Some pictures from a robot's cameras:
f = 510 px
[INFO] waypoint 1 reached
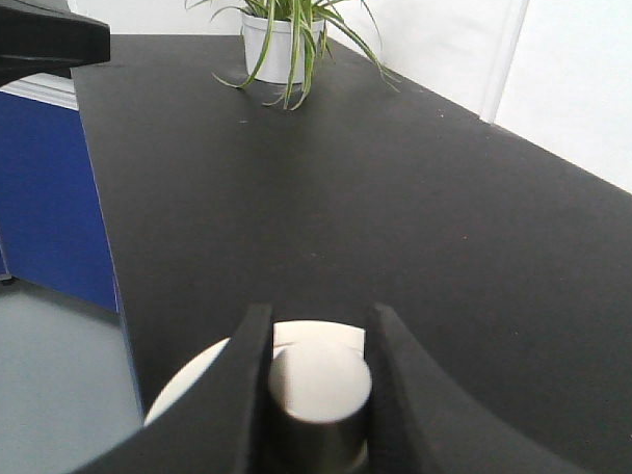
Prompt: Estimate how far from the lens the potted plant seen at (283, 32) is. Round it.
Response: Approximately 40 inches

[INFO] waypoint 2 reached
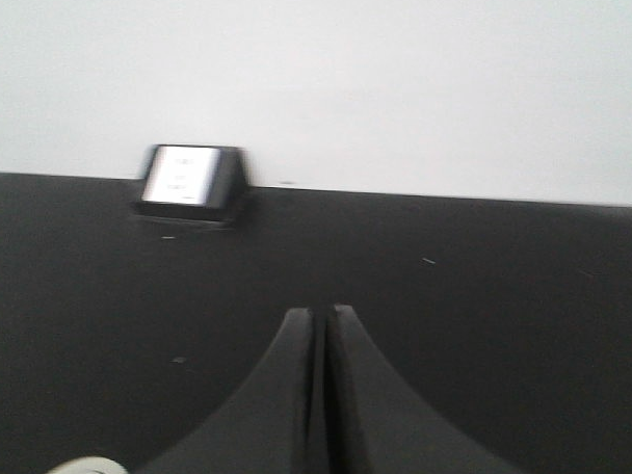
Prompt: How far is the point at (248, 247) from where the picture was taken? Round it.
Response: Approximately 26 inches

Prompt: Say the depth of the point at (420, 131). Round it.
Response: Approximately 25 inches

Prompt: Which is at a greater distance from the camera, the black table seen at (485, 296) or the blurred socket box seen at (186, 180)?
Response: The blurred socket box

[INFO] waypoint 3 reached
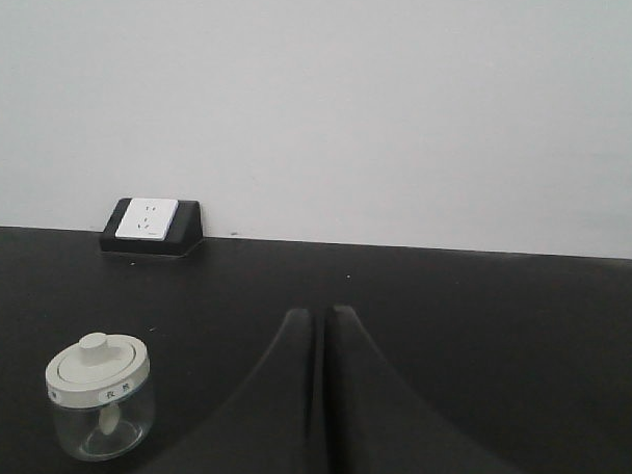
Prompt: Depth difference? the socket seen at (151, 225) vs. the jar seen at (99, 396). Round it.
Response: Approximately 18 inches

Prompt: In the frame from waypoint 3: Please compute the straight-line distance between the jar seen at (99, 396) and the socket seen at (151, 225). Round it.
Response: Approximately 20 inches

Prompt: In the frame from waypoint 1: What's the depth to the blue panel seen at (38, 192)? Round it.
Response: Approximately 50 inches

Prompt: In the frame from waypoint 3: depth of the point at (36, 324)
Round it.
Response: Approximately 26 inches

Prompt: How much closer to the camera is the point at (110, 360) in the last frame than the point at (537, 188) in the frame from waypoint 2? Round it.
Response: 8 inches

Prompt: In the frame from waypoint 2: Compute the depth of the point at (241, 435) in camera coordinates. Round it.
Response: Approximately 3 inches

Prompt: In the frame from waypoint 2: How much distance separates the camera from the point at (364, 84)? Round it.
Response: Approximately 24 inches

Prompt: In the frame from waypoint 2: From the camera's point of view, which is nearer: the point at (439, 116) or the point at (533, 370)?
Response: The point at (533, 370)

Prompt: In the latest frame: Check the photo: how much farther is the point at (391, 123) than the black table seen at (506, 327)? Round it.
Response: Approximately 7 inches

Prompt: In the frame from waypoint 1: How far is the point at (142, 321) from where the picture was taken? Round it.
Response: Approximately 19 inches

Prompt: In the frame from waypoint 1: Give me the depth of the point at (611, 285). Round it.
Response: Approximately 25 inches

